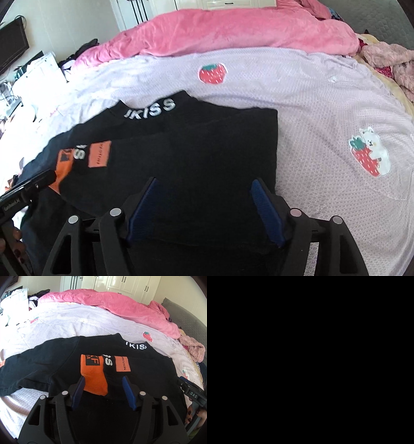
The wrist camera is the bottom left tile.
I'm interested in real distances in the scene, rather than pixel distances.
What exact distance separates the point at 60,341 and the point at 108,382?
161 mm

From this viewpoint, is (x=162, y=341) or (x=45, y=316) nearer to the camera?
(x=45, y=316)

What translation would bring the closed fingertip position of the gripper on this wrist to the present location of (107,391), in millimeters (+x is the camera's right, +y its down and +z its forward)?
(7, 28, 8)

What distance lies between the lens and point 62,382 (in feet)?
0.409

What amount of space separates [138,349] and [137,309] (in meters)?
0.314

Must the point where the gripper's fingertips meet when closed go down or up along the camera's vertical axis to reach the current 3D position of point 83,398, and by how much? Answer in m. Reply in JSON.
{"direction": "down", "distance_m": 0.036}

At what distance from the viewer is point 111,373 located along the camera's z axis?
17.2 centimetres

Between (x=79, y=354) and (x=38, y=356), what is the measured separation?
0.365ft

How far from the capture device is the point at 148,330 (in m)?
0.393

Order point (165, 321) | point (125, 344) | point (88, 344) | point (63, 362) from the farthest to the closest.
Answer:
1. point (165, 321)
2. point (125, 344)
3. point (88, 344)
4. point (63, 362)

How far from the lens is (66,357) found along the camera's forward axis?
0.547ft

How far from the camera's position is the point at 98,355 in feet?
0.644

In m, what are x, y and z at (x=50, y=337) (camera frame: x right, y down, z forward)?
(-0.172, -0.067, 0.210)

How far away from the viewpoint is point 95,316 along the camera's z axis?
35.3 centimetres

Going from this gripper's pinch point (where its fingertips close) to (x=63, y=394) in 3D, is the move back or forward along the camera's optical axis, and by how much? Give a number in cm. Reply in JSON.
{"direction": "back", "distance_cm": 6.2}

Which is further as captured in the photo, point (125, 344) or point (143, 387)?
point (125, 344)

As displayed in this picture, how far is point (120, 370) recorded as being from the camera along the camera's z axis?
184mm

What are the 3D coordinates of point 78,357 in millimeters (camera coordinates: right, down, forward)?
(-57, -2, 176)

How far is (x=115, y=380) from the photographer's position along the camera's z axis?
0.162m

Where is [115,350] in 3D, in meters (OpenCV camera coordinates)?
(0.034, -0.024, 0.223)

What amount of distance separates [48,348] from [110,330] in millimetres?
231

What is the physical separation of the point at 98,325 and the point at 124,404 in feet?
0.928

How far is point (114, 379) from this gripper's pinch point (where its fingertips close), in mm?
41

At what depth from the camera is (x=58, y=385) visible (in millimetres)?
118

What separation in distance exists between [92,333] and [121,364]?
148 mm

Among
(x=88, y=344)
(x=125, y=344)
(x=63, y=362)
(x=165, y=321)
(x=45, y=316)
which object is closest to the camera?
(x=63, y=362)
